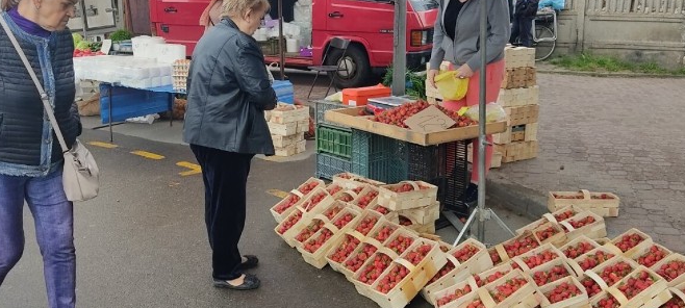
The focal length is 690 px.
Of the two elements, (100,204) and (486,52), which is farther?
(100,204)

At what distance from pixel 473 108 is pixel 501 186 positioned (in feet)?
3.86

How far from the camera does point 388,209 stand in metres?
4.82

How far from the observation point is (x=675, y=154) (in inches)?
283

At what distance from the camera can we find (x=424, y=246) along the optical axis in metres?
4.23

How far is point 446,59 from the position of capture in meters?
5.62

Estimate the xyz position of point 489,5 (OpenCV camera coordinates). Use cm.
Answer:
(108, -109, 505)

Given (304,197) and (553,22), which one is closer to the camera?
(304,197)

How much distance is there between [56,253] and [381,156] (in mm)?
2891

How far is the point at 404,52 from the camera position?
7330mm

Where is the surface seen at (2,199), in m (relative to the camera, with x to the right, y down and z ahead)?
(-1.54, 0.20, 3.17)

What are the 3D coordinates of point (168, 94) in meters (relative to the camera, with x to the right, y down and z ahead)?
(-2.37, -0.82, 9.46)

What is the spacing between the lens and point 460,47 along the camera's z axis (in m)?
5.37

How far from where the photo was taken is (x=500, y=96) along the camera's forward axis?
6.63 metres

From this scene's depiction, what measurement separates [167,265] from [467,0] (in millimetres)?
2923

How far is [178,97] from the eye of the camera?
32.2ft

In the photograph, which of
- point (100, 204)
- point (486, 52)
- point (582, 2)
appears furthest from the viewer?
point (582, 2)

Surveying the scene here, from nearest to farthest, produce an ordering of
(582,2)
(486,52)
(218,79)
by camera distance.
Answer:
(218,79) → (486,52) → (582,2)

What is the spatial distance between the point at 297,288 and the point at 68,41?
6.64ft

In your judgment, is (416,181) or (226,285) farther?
(416,181)

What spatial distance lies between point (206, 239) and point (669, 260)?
312cm

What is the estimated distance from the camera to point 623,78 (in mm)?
12396

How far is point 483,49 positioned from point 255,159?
374 centimetres
